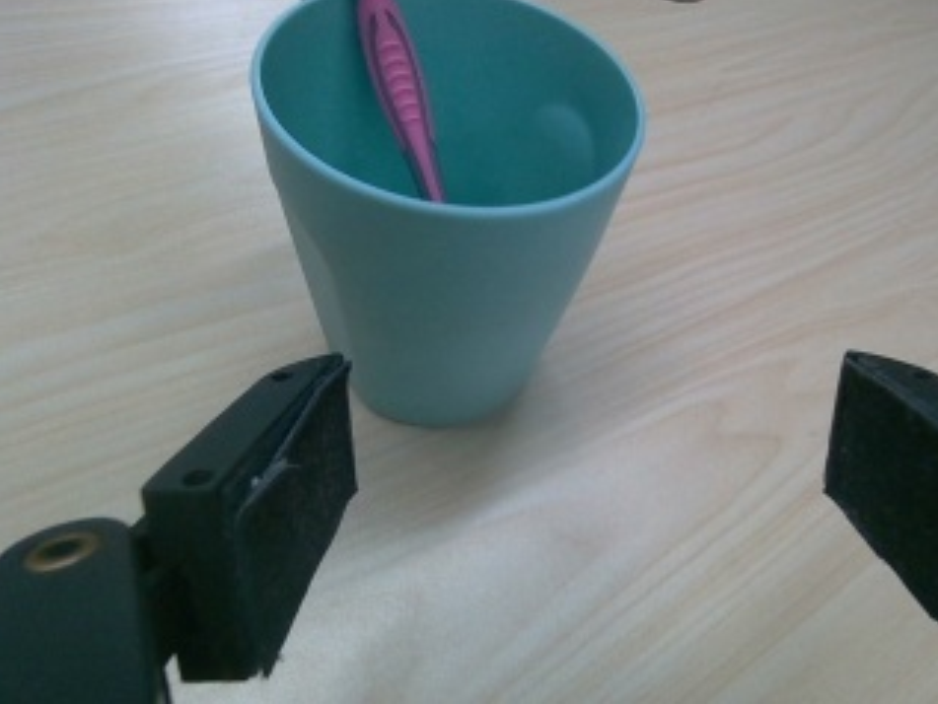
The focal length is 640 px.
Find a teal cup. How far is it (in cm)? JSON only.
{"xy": [445, 282], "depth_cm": 13.5}
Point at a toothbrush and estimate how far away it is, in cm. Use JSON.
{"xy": [397, 75], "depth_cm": 16.2}
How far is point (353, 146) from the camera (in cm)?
18.3
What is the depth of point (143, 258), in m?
0.221
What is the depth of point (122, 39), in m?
0.282
